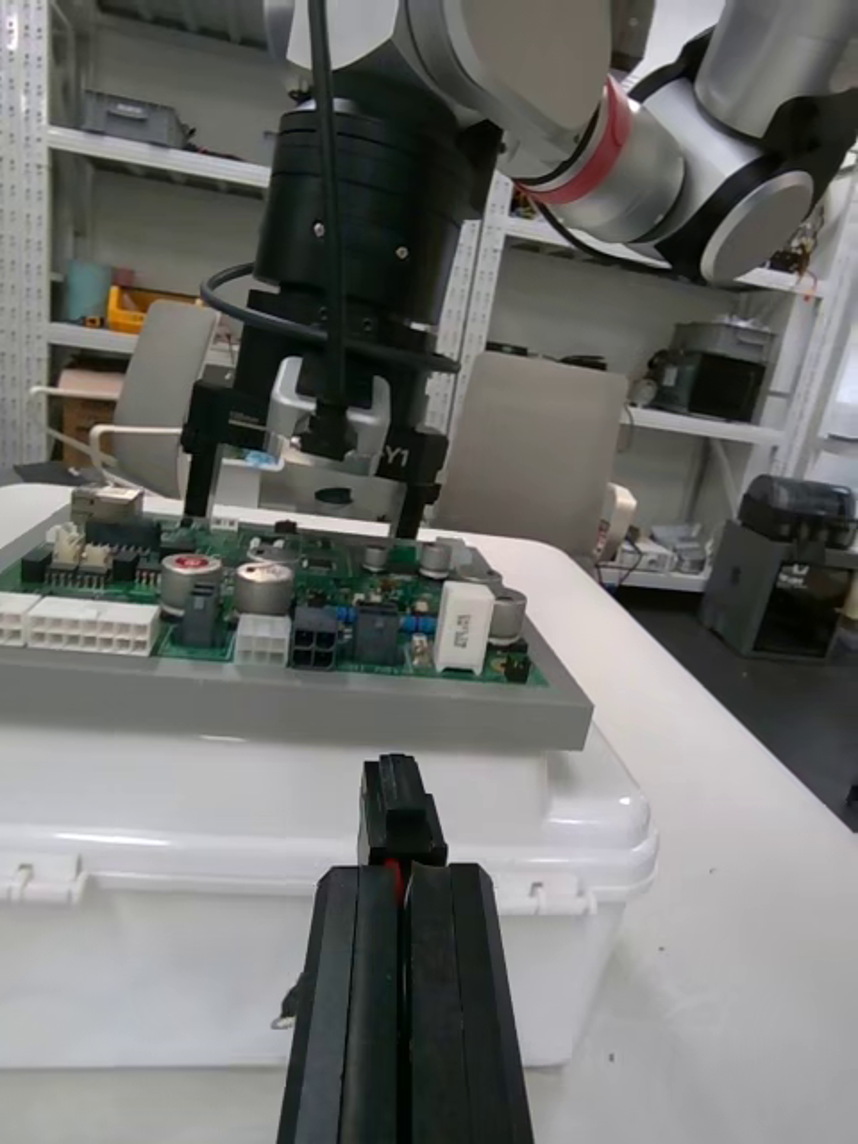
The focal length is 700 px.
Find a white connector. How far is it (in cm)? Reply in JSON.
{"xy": [254, 640], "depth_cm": 19.2}
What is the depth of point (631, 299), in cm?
291.5
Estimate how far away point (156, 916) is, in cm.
21.1
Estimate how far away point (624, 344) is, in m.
2.971
